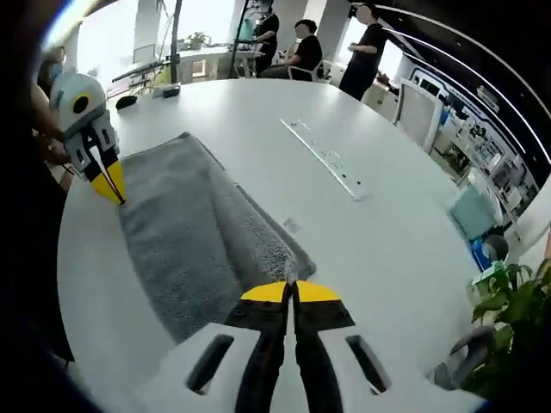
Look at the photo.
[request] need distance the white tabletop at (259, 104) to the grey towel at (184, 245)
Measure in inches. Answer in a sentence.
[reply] Taking depth into account, the white tabletop at (259, 104) and the grey towel at (184, 245) are 18.3 in apart.
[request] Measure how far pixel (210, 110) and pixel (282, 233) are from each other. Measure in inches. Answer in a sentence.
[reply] Measured in 3D, the distance from pixel (210, 110) to pixel (282, 233) is 15.8 in.
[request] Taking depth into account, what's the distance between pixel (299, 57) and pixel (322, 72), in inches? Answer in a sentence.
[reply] The straight-line distance between pixel (299, 57) and pixel (322, 72) is 35.7 in.
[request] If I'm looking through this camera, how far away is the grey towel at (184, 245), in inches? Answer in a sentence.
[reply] Along the camera's viewing axis, the grey towel at (184, 245) is 7.2 in out.
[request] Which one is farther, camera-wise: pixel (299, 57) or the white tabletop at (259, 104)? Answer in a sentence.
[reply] Between pixel (299, 57) and the white tabletop at (259, 104), the more distant from the lens is pixel (299, 57).
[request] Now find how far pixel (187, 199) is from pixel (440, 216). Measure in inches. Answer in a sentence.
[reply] From pixel (440, 216) to pixel (187, 199) it is 21.7 in.
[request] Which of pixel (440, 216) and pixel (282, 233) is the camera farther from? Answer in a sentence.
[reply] Seen from the camera, of pixel (440, 216) and pixel (282, 233) the further one is pixel (440, 216).
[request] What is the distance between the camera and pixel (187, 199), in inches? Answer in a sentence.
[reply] The distance between the lens and pixel (187, 199) is 8.8 in.
